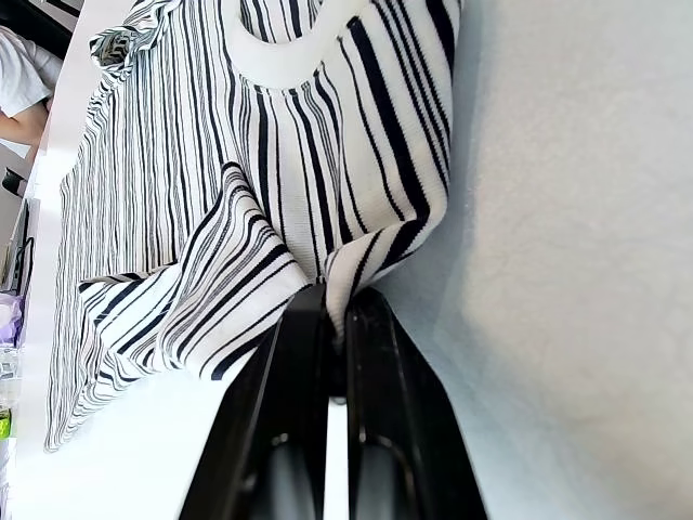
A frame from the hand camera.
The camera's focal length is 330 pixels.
the spot at pixel x=302, y=41 range from camera (centimeters) = 12.4
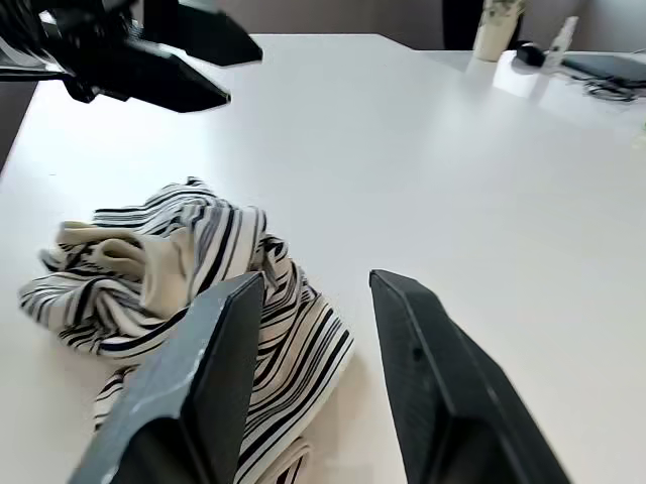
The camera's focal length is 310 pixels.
the spot at pixel x=208, y=317 range from camera (centimeters) = 7.0
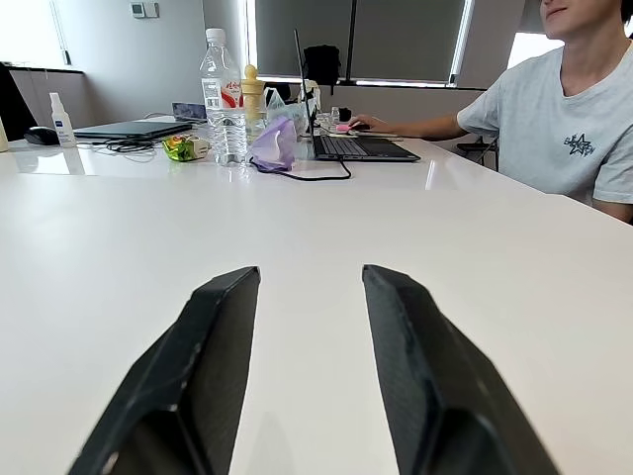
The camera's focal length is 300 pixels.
the spot at pixel x=527, y=148 range from camera (centimeters) = 79.0
